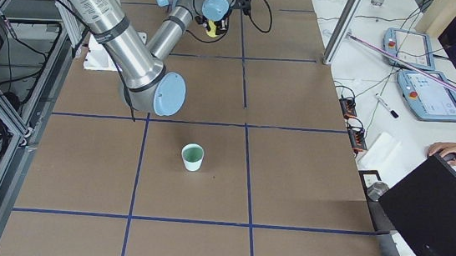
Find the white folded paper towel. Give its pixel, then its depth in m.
(386, 153), 1.264 m
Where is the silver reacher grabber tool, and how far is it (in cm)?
(412, 66), 151.9 cm
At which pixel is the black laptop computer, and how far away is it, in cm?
(421, 208), 83.1 cm
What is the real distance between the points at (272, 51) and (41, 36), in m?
2.094
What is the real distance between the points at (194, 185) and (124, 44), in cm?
56.1
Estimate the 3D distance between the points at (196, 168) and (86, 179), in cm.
39.6
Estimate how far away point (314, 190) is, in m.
1.079
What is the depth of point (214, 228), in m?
1.001
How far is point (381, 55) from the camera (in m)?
1.621
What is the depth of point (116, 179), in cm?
110.0
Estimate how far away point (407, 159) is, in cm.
125.9
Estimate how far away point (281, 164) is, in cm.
113.9
